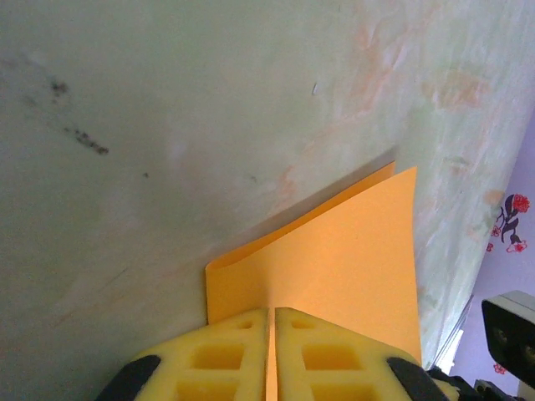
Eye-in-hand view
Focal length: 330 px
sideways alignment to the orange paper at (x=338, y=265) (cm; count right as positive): 2.4
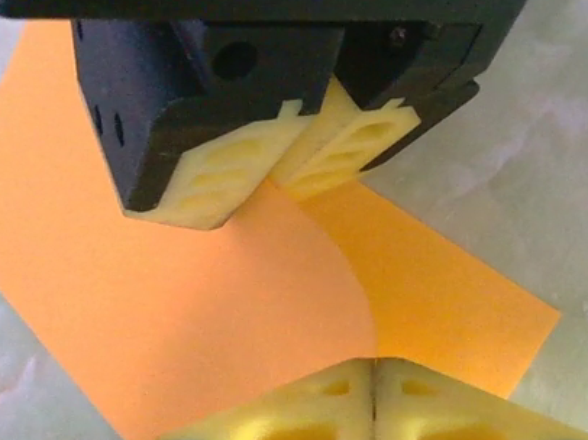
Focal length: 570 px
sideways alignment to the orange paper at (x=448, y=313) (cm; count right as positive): 1.7
